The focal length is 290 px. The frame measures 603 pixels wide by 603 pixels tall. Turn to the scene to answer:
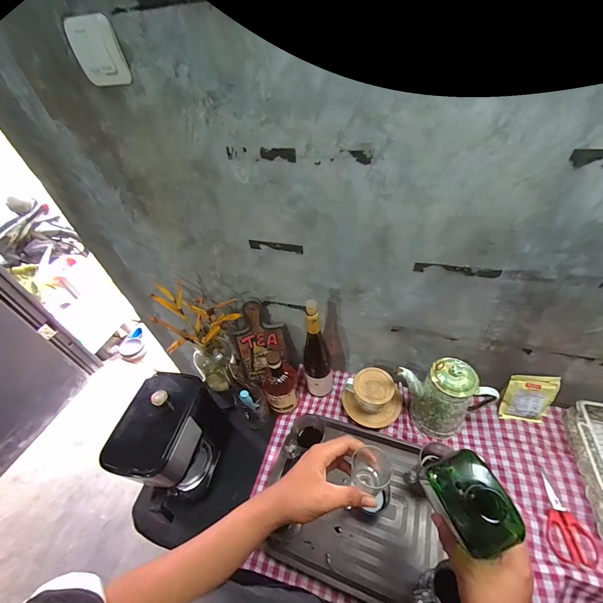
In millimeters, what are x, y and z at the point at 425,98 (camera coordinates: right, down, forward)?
(159, -260, 365)

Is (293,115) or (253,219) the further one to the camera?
(253,219)

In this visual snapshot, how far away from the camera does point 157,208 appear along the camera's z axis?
2.104 feet

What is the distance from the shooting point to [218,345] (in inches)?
30.17

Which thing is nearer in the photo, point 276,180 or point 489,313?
point 276,180

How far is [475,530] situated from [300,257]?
49.2cm

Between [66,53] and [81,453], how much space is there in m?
1.59

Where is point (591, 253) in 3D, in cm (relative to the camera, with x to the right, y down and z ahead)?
(45.0, -7.4, 43.8)

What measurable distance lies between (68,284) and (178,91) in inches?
92.21

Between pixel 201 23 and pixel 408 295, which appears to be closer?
pixel 201 23

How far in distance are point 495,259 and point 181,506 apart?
2.598ft

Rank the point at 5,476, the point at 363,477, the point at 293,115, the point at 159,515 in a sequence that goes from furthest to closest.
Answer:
1. the point at 5,476
2. the point at 159,515
3. the point at 293,115
4. the point at 363,477

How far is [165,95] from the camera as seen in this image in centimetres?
45.4

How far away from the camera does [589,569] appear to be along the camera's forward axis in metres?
0.49

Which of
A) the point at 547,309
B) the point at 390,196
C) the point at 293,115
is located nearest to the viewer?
the point at 293,115

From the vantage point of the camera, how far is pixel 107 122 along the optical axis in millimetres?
526

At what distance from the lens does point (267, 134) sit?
45.2 cm

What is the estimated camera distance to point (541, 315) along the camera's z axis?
0.54m

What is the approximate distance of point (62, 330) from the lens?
1.42 m

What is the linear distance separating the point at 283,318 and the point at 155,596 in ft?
1.79

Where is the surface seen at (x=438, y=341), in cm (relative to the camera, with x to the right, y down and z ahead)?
(32.3, 9.5, 67.3)

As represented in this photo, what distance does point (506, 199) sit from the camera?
42.4cm

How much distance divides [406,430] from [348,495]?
45.8 centimetres
